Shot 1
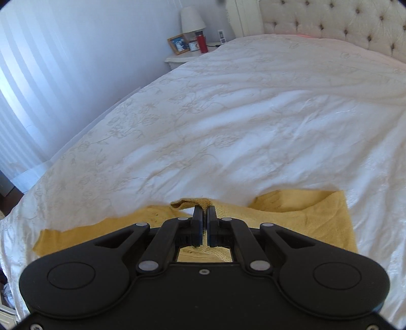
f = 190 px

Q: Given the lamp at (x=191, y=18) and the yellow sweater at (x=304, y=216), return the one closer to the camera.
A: Should be the yellow sweater.
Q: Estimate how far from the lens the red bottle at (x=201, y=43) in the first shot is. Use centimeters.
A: Estimated at 117.1 cm.
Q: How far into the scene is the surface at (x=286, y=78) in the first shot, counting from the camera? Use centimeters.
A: Close to 57.5 cm.
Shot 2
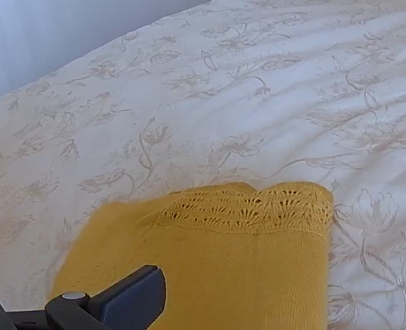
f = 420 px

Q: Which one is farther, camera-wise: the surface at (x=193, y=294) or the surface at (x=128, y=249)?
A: The surface at (x=128, y=249) is the farther one.
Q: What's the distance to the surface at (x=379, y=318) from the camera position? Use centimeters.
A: 23.2 cm from the camera.
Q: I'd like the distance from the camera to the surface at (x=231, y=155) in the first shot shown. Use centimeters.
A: Depth: 43.7 cm.
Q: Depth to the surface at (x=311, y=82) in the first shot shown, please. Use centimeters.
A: Depth: 52.2 cm.
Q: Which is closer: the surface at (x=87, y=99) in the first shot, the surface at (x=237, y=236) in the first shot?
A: The surface at (x=237, y=236) in the first shot is closest.
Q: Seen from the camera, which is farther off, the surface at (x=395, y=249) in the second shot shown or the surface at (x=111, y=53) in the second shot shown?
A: The surface at (x=111, y=53) in the second shot shown is the farther one.
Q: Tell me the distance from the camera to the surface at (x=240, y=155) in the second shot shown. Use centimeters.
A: The surface at (x=240, y=155) in the second shot shown sits about 46.1 cm away.
